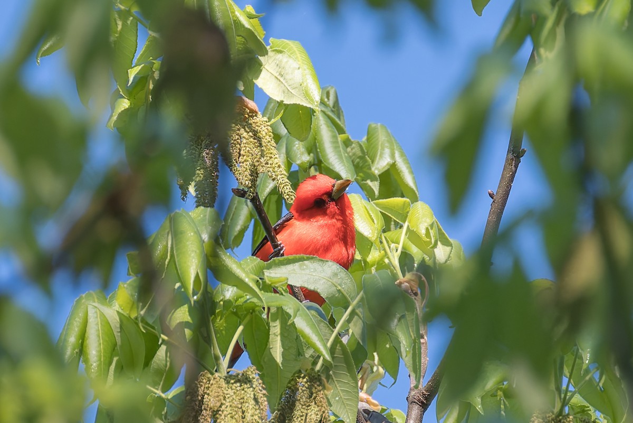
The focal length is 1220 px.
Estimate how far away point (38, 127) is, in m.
0.44
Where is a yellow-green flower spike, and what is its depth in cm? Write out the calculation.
Location: (256, 153)
Edges: (238, 106), (287, 201)
Apparent size = √((287 - 238)² + (201 - 106)²) = 107 px
Physical size ≈ 7.2 cm
Distance from the camera = focal length × physical size / apparent size = 1220 × 7.2 / 107 = 82.1 cm
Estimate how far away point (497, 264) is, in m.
0.46
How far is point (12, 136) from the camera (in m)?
0.44
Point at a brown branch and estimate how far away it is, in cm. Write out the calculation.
Location: (507, 170)
Edges: (488, 260), (534, 50)
Apparent size = √((534 - 488)² + (260 - 50)²) = 215 px
Physical size ≈ 15.2 cm
Distance from the camera = focal length × physical size / apparent size = 1220 × 15.2 / 215 = 86.3 cm
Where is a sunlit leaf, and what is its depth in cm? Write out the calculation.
Location: (279, 356)
Edges: (273, 411), (282, 309)
Apparent size = √((282 - 273)² + (411 - 309)²) = 102 px
Physical size ≈ 6.9 cm
Distance from the camera = focal length × physical size / apparent size = 1220 × 6.9 / 102 = 82.5 cm
